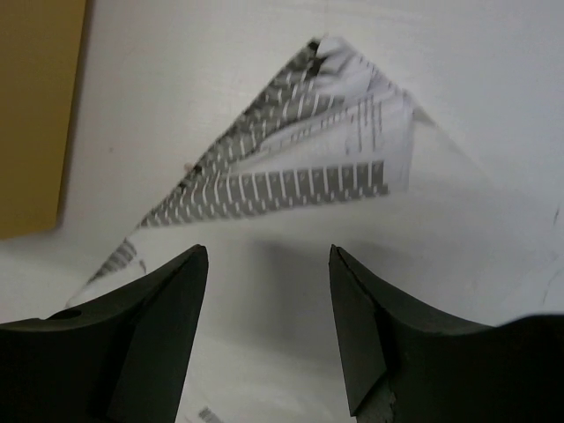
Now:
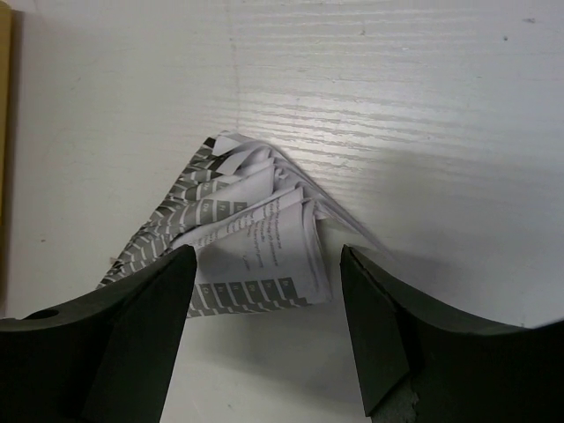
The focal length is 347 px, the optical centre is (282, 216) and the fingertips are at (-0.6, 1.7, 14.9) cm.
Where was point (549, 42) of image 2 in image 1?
out of view
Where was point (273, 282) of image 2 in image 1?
[366, 166]
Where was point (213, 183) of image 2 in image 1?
[309, 84]
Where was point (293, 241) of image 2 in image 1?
[393, 125]
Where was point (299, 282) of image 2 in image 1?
[388, 166]
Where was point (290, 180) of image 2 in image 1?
[383, 79]
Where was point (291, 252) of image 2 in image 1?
[389, 136]
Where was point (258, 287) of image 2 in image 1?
[352, 172]
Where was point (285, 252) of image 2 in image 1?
[384, 136]
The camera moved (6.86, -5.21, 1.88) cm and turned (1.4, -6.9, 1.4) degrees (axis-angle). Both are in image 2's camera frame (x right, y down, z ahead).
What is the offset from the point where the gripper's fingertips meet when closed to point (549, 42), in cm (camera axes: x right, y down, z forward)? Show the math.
In image 1: out of view, so can't triangulate
Estimated depth ≈ 13.5 cm
Right of the camera ≈ 10.5 cm
Down from the camera ≈ -6.9 cm
Offset = (right, down, depth) - fingertips = (10.5, -6.9, 13.5) - (-0.6, 1.7, 14.9) = (11.1, -8.6, -1.4) cm
If I closed now, would that point be between the fingertips? no
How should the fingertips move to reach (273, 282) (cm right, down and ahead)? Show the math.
In image 1: (366, 166)
Lens distortion: small
Corrected for the turn = (366, 166) rotated by (-1.4, 6.9, -1.4) degrees = (410, 170)
Disparity in x = 410 - 273 = 137 px
Pixels from centre = 410 - 282 = 128 px
Depth = (focal length × move right - pixels from centre × move ahead) / disparity = (347 × 6.86 - 128 × 1.88) / 137 = (2380.42 - 240.64) / 137 = 2139.78 / 137 = 15.6 cm
Right of the camera = (x - centre x) × depth / focal length = (273 - 282) × 15.6 / 347 = -0.4 cm
Down from the camera = (y - centre y) × depth / focal length = (282 - 216) × 15.6 / 347 = 3.0 cm
Offset = (right, down, depth) - fingertips = (-0.4, 3.0, 15.6) - (-0.6, 1.7, 14.9) = (0.2, 1.3, 0.7) cm
If I closed now, would that point be between the fingertips? maybe
